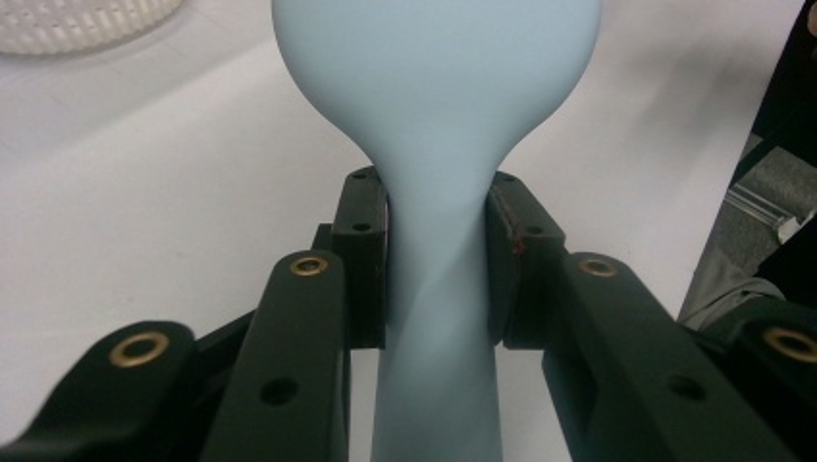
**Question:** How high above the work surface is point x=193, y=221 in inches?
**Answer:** about 0.0 inches

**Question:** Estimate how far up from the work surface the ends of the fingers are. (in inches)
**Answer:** about 2.8 inches

